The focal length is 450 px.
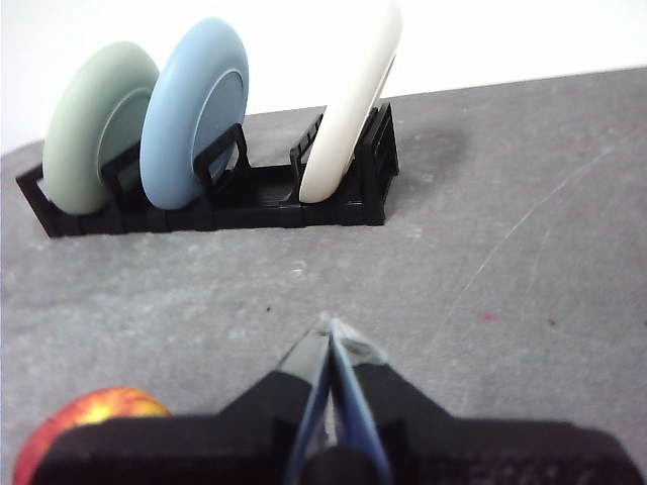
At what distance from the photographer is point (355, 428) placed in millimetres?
90

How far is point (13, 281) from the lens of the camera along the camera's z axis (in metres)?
0.468

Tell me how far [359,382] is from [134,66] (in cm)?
46.4

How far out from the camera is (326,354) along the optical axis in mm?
110

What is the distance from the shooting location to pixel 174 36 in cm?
79.4

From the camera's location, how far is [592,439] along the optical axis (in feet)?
0.184

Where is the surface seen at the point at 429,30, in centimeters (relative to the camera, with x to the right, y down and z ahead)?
(14.8, -31.9, 69.5)

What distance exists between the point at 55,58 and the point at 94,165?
56.7cm

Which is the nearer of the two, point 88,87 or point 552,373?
point 552,373

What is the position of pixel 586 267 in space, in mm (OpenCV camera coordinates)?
(178, 18, 319)

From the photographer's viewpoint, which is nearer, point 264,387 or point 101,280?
point 264,387

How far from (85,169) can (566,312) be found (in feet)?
1.431

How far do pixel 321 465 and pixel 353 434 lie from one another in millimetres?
33

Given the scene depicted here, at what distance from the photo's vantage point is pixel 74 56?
855 mm

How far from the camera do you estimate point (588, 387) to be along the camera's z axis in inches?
9.56

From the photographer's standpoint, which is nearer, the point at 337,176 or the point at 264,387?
the point at 264,387

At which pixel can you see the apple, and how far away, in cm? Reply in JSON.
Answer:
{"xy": [73, 412], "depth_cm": 21.5}

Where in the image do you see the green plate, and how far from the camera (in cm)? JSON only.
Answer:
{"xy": [96, 126], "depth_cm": 43.3}

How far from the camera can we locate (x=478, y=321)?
297mm
